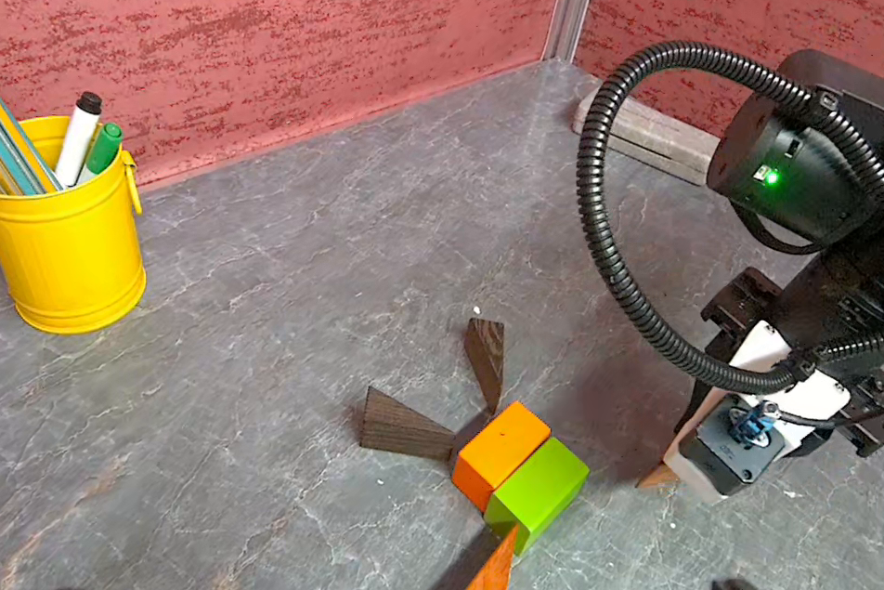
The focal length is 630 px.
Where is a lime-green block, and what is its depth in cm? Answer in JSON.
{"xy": [538, 491], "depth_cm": 37.3}
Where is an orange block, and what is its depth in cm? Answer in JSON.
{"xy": [500, 448], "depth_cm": 39.1}
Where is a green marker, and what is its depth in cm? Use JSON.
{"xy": [104, 150], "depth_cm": 42.2}
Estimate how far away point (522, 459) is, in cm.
38.8
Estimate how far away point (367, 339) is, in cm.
48.4
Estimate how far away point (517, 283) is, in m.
0.548
